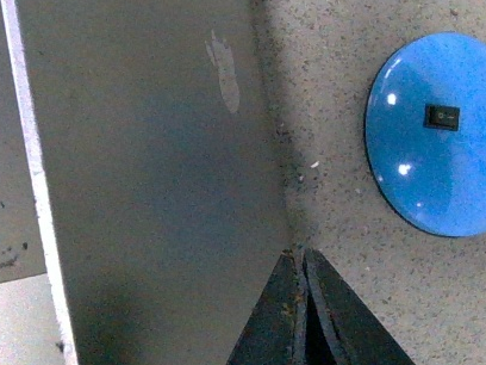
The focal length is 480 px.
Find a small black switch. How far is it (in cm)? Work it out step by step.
Location: (443, 117)
Edges: (426, 115), (459, 119)
Size in the image = √((459 - 426)² + (119 - 115)²) = 33 px
True size ≈ 2.0 cm
Distance = focal length · true size / size in the image = 480 · 2.0 / 33 = 29.1 cm
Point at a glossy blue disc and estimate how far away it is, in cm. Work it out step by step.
Location: (454, 183)
Edges: (450, 32), (450, 235)
Size in the image = 235 - 32 = 203 px
True size ≈ 13.8 cm
Distance = focal length · true size / size in the image = 480 · 13.8 / 203 = 32.6 cm
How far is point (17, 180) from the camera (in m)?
0.229
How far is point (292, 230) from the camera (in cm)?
27.9
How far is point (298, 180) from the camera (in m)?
0.288
